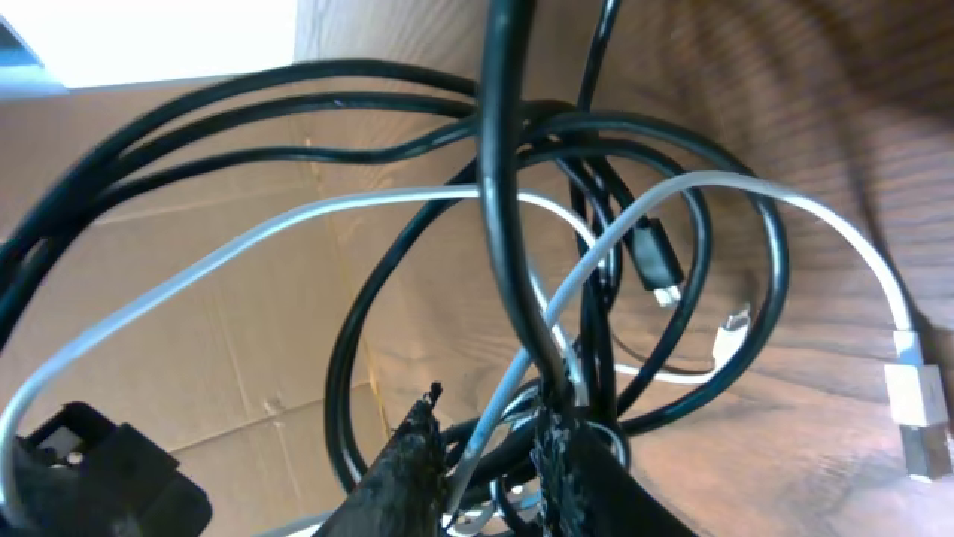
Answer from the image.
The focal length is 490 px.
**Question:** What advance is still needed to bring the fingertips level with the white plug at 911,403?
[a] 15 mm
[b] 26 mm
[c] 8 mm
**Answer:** b

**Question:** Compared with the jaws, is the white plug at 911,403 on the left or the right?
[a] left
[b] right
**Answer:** b

